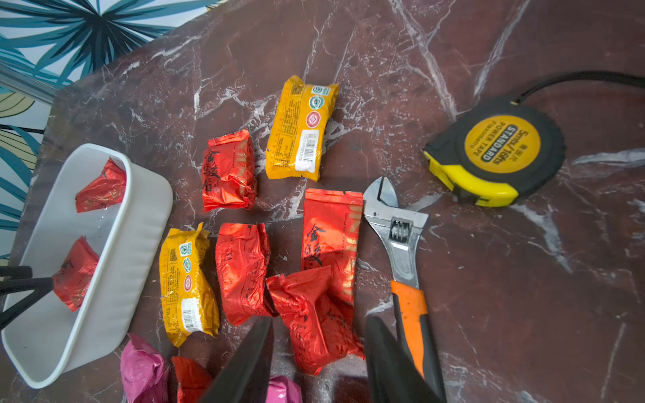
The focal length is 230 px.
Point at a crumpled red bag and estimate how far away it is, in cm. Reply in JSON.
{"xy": [307, 299], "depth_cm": 16.5}
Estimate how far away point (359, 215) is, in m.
0.197
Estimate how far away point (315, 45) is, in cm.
27.9
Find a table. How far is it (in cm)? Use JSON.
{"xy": [523, 279], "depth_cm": 16.3}
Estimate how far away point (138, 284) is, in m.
0.283
